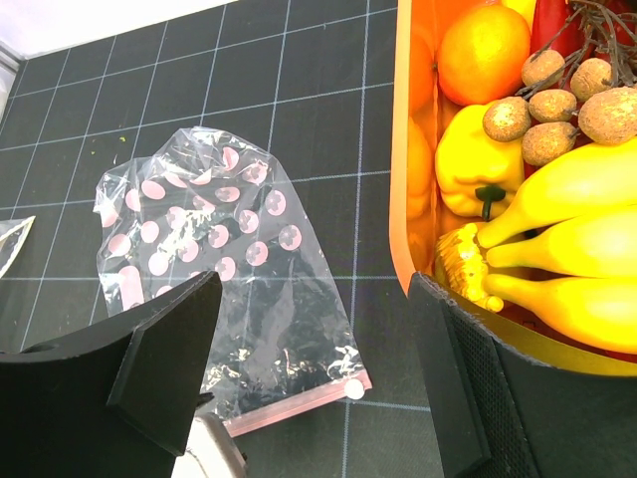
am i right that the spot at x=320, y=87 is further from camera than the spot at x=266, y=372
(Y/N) Y
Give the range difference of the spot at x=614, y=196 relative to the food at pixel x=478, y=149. -82 mm
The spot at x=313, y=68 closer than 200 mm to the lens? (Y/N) N
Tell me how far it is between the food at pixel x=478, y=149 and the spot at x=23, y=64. 815 mm
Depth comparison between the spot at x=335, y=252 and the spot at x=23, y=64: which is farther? the spot at x=23, y=64
